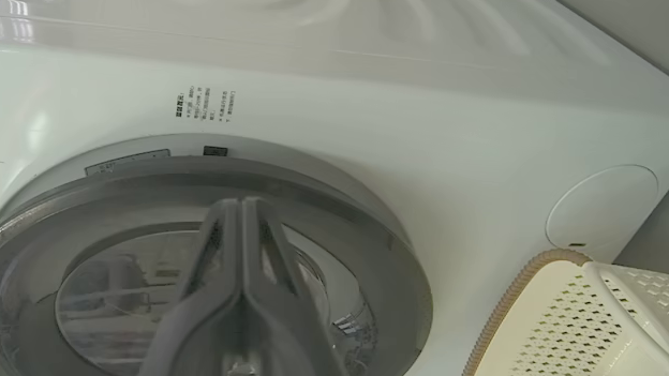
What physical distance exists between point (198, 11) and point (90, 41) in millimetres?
125

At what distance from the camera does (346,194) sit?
1.511 ft

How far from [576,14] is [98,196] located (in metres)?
0.653

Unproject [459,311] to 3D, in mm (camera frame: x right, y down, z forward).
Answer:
(135, 138, 636)

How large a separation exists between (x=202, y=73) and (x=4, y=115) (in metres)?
0.166

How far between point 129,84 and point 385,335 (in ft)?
1.243

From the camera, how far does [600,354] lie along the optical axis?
0.652m

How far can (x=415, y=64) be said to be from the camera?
474 millimetres

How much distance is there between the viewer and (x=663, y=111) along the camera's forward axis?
0.515 metres

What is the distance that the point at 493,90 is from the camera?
46.6 centimetres

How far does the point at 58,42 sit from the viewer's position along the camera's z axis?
0.364 metres

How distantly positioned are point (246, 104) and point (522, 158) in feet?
0.836

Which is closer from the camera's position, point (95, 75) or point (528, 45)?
point (95, 75)

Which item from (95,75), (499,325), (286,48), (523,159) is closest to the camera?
(95,75)

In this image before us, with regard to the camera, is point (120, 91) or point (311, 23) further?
point (311, 23)

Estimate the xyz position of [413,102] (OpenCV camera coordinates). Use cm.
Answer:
(6.1, -7.0, 45.0)

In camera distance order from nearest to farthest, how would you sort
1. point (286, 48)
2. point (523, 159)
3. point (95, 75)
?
point (95, 75) → point (286, 48) → point (523, 159)

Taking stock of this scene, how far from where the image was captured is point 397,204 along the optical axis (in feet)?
1.692

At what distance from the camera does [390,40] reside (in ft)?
1.674

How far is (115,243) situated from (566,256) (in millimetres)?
411

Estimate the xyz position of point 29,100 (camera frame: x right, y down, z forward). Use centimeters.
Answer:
(-24.0, -7.0, 37.7)

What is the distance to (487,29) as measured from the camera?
59.4cm
